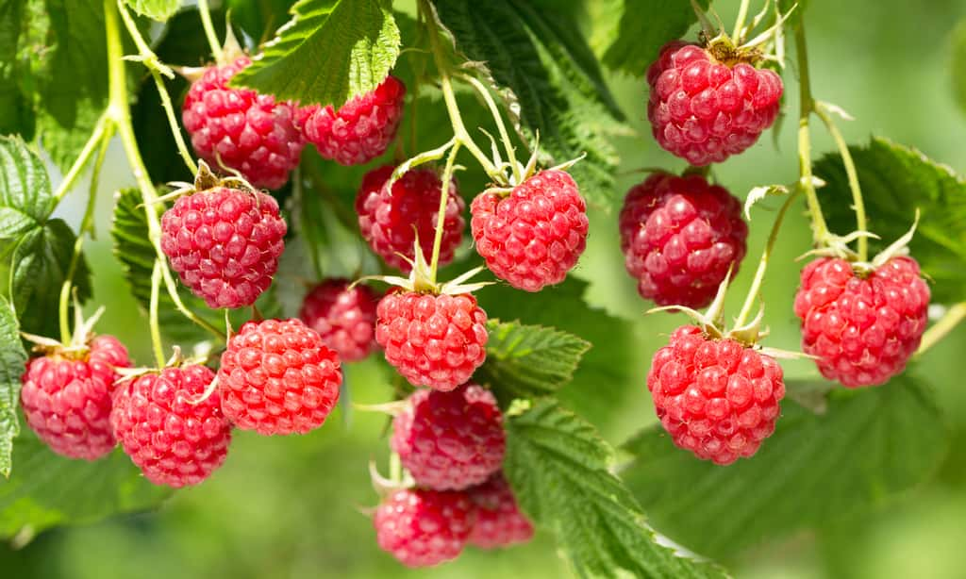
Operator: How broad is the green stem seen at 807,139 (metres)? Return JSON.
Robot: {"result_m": 0.002}
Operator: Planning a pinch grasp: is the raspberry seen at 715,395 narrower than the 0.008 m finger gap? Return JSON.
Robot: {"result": false}
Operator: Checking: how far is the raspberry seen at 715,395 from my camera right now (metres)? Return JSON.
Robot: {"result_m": 0.251}
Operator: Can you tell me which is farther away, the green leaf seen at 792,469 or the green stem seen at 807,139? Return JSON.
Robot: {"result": "green leaf"}
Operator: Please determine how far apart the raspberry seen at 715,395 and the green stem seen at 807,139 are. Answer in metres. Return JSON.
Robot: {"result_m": 0.044}
